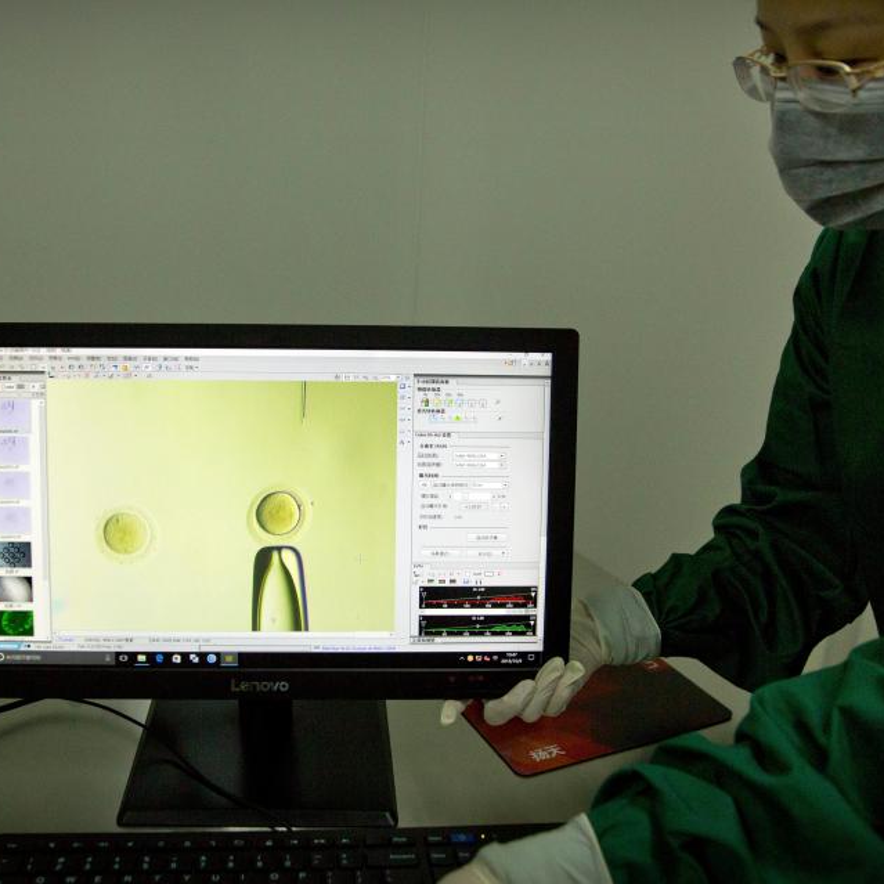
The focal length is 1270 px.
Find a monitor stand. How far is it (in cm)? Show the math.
Location: (263, 765)
Endpoints: (130, 768), (390, 760)
Span in pixels = √((390 − 130)² + (768 − 760)²) = 260 px
Real span ≈ 20.1 cm
Distance = focal length × real span / span in pixels = 1270 × 20.1 / 260 = 98.2 cm
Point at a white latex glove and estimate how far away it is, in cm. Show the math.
Location: (588, 649)
Endpoints: (444, 724), (643, 599)
Span in pixels = √((643 − 444)² + (724 − 599)²) = 235 px
Real span ≈ 19.2 cm
Distance = focal length × real span / span in pixels = 1270 × 19.2 / 235 = 103.8 cm
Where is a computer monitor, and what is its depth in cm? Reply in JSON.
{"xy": [253, 540], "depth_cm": 93.8}
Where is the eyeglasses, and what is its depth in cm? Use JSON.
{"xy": [823, 75], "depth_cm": 85.9}
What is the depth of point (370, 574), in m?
0.95
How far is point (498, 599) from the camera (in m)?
0.95
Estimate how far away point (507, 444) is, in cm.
94.1
